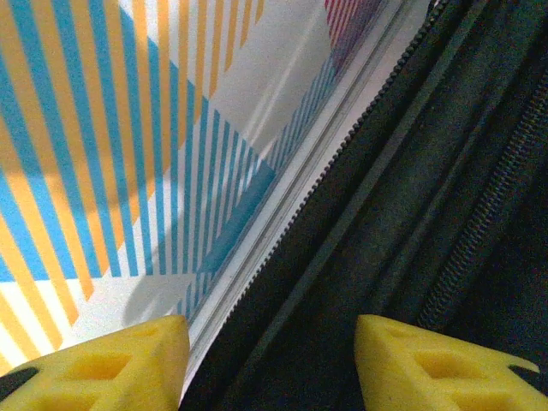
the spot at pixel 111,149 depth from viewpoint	11.3 centimeters
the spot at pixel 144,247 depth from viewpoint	15.8 centimeters
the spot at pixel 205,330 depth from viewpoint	24.6 centimeters
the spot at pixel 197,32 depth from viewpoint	11.8 centimeters
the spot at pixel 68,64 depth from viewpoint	8.6 centimeters
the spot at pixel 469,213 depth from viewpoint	10.4 centimeters
